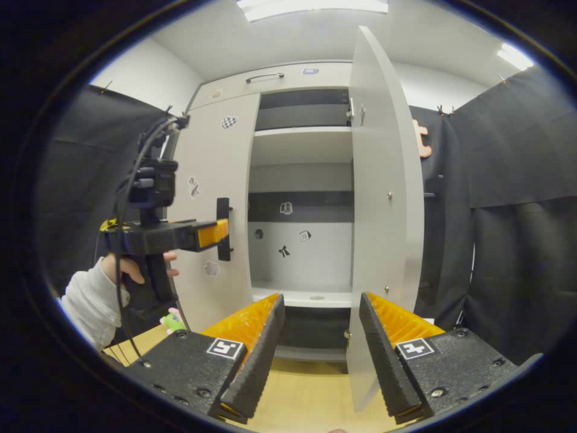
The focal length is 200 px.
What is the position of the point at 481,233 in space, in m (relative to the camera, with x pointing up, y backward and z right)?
(-0.089, -0.594, 0.961)

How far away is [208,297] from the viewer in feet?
1.420

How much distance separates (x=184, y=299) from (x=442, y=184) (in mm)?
623

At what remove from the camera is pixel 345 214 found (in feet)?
2.109

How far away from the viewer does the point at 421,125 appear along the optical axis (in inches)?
30.42

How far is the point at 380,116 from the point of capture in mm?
165

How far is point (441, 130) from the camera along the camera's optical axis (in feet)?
2.443

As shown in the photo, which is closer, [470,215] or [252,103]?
[252,103]

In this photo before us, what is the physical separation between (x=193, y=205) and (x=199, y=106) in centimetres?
35.2

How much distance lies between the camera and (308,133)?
41.1cm

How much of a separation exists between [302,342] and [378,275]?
578 mm

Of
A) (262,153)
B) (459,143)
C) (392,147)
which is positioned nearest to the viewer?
(392,147)

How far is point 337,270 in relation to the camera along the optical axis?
659mm

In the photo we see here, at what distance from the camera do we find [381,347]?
2.66 inches

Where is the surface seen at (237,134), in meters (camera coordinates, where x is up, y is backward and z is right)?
(0.225, -0.420, -0.133)

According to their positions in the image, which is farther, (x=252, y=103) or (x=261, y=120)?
(x=261, y=120)

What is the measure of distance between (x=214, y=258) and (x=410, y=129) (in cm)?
45.5
